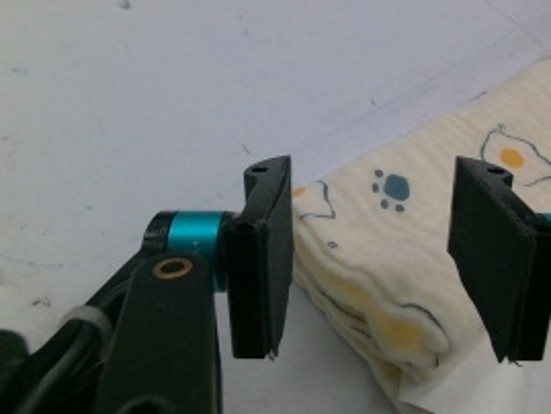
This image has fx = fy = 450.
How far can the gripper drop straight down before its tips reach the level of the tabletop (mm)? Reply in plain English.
To bring its tips level with the tabletop, the hand must descend 52 millimetres.
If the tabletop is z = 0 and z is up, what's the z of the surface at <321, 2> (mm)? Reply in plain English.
Relative to the tabletop, the height of the surface at <321, 2> is 0 millimetres.
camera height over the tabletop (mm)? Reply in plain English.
The lens's height over the tabletop is 143 millimetres.
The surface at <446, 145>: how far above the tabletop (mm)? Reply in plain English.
The surface at <446, 145> is 20 millimetres above the tabletop.
